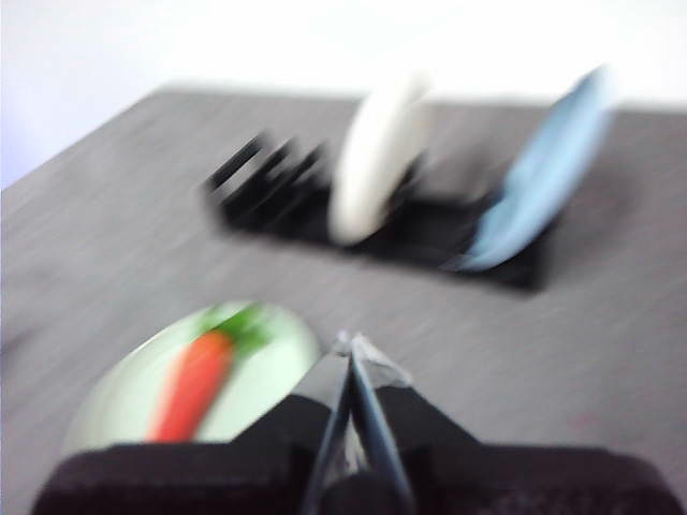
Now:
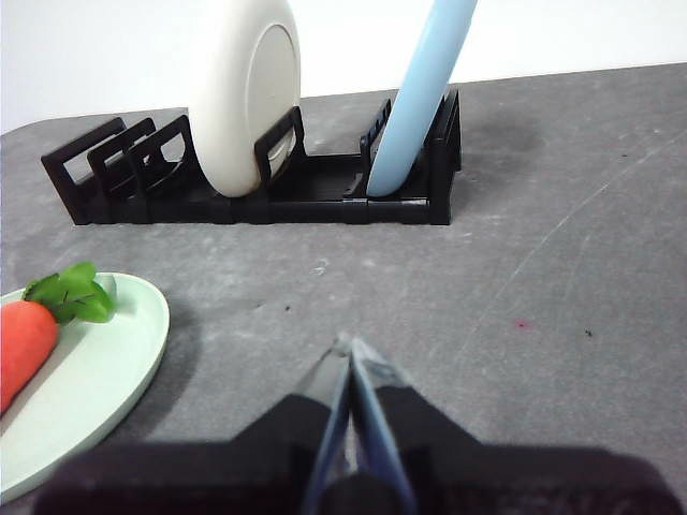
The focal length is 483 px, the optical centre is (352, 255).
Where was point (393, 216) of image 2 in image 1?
[489, 279]
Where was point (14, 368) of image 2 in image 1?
[203, 393]
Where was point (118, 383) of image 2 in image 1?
hidden
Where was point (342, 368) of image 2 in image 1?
on the gripper
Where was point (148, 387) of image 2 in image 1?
hidden
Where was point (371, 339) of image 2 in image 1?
[463, 408]
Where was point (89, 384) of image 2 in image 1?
[253, 408]
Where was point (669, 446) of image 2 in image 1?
out of view
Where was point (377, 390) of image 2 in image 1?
on the gripper
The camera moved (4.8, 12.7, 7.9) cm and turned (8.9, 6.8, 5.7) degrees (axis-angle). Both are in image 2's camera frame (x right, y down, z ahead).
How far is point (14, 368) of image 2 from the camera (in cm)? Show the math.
Match in image 1: (203, 393)
Lens distortion: small
With the camera's turn undone = (203, 393) rotated by (-8.9, -6.8, -5.7) degrees = (146, 506)
Shift in y = 506 - 368 = 138 px
Pixels from centre = 506 - 255 = 251 px
Depth = (focal length × move down - pixels from centre × move ahead) / shift = (483 × 12.7 - 251 × 7.9) / 138 = (6134.1 - 1982.9) / 138 = 4151.2 / 138 = 30.1 cm
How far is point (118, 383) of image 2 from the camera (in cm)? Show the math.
Match in image 1: hidden, so can't triangulate
Estimated depth ≈ 30.6 cm
